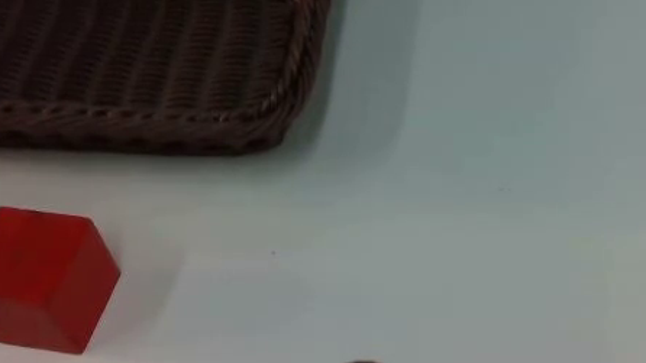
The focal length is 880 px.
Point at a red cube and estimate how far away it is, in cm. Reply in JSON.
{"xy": [39, 278], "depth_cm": 40.3}
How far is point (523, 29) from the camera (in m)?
0.573
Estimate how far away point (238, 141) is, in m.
0.467
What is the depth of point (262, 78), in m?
0.532
